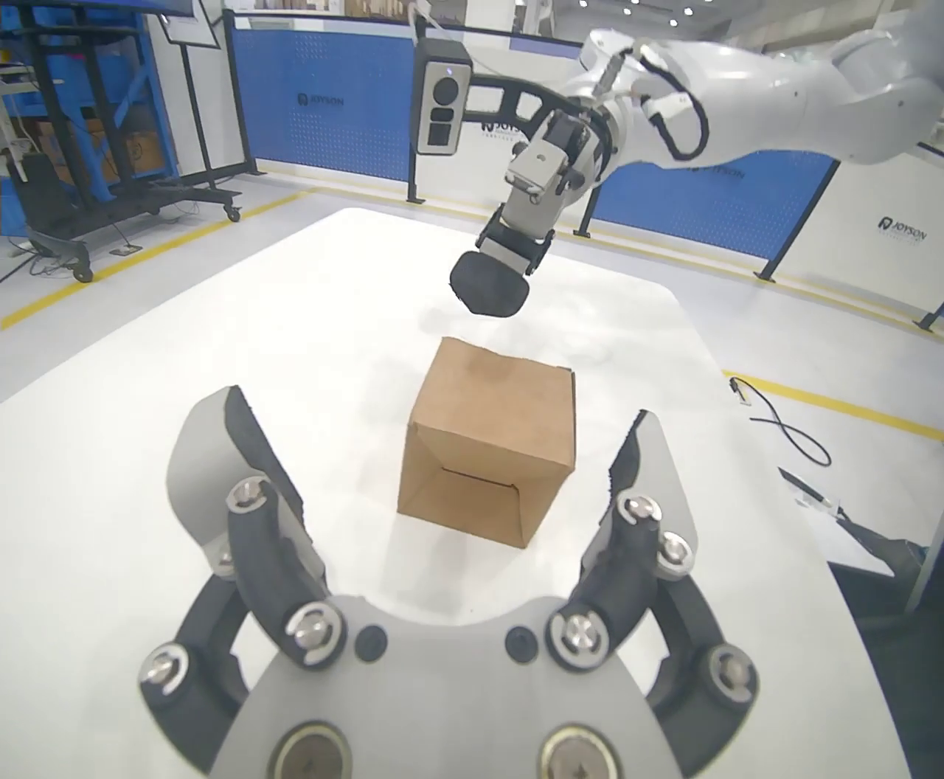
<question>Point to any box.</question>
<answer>(439, 435)</answer>
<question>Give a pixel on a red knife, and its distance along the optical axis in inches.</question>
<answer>No red knife in this image</answer>
